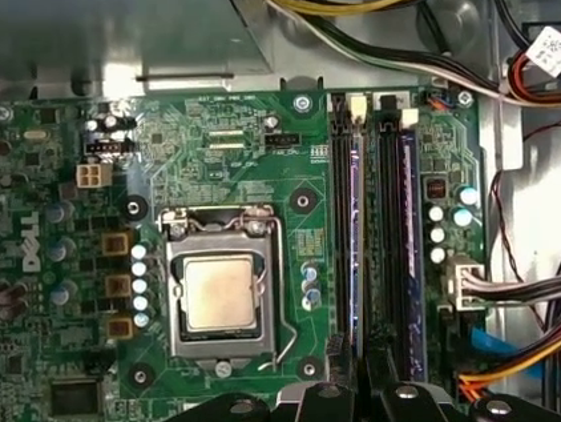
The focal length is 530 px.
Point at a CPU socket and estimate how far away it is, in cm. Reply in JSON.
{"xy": [222, 249], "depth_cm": 23.0}
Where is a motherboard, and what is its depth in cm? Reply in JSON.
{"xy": [160, 254], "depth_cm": 23.2}
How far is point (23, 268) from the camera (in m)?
0.23
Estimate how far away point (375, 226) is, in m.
0.23
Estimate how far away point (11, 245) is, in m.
0.23
